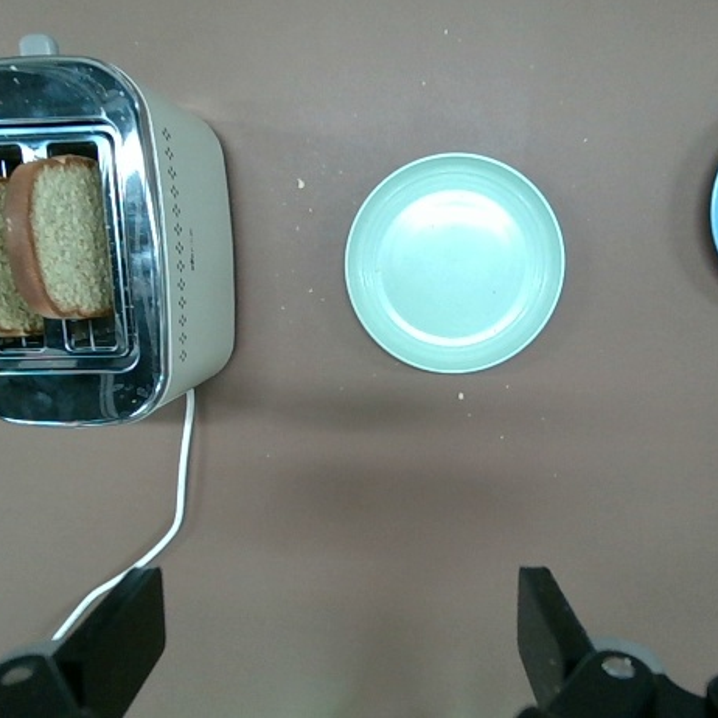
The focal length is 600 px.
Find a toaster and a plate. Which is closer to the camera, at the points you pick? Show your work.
Toaster: pixel (5, 112), depth ≈ 39.0 cm
Plate: pixel (454, 250), depth ≈ 56.3 cm
Compare the depths: 39.0 < 56.3
Closer: toaster
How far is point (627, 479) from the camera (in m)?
0.59
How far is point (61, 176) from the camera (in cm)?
38.4
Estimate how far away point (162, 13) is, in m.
0.55
